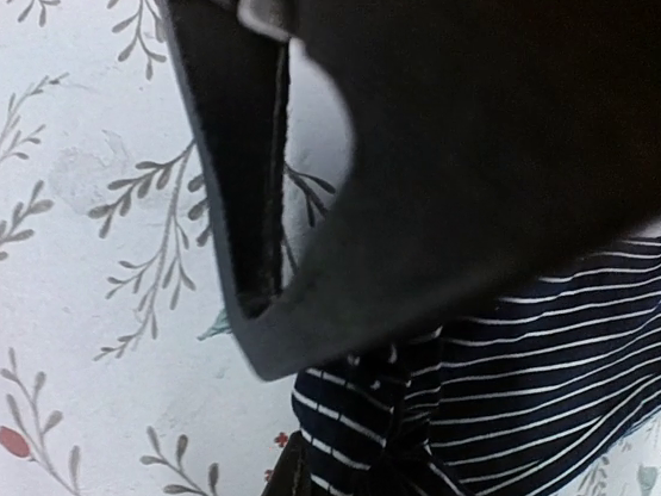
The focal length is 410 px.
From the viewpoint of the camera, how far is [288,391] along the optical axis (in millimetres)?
100

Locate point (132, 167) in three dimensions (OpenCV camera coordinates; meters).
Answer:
(-0.051, -0.020, 0.094)

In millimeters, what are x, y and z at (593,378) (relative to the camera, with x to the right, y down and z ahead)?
(105, 53, 133)

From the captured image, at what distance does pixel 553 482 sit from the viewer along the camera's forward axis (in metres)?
0.12

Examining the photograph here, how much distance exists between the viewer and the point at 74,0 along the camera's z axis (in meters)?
0.09

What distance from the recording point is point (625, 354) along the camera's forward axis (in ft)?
0.46

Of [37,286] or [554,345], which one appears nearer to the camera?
[37,286]

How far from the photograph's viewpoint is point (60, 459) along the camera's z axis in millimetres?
78

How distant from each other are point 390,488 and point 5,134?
0.13m

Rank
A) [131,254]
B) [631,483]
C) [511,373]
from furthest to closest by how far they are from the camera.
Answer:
[631,483]
[511,373]
[131,254]

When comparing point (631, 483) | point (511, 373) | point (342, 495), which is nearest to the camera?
point (342, 495)

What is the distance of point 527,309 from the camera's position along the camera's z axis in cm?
12.5

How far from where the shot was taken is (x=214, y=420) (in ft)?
0.30

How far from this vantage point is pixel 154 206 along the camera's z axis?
0.10 metres

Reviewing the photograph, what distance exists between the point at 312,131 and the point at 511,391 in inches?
4.05

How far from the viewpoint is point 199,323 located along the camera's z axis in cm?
9.5

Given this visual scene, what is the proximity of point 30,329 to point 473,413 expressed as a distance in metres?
0.13

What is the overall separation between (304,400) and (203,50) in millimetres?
72

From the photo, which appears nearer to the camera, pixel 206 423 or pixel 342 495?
pixel 342 495

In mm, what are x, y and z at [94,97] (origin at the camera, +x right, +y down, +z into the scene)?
(-64, -40, 92)

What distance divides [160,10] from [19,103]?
0.163 ft

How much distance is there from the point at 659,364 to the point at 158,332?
0.21 meters
